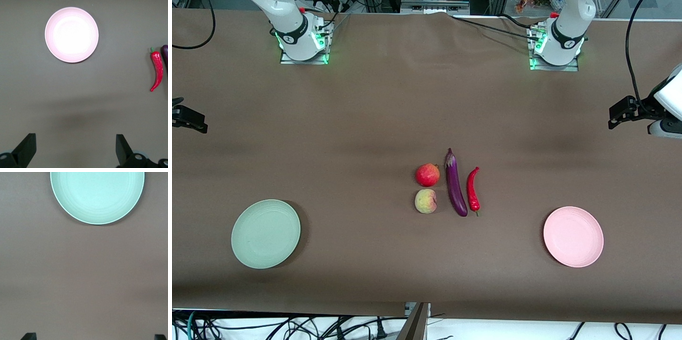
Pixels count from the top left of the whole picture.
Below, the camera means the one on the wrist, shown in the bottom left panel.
Tell me whether the hand should shift up or down, as the wrist camera sees it, to point at the mint green plate located at (96, 182). Answer in a sentence.
For pointing at the mint green plate located at (96, 182), the required shift in the wrist image is up.
Need the left-right offset of the mint green plate located at (96, 182) wrt the fingertips. Give it in metres. Answer in a sentence.
In the left-right direction, the mint green plate located at (96, 182) is displaced from the claw by 0.019 m left.
Determine the axial distance between the fingertips and the mint green plate located at (96, 182). Give it in metres. Answer in a sentence.
The approach-axis offset between the TCP and the mint green plate located at (96, 182) is 0.365 m.
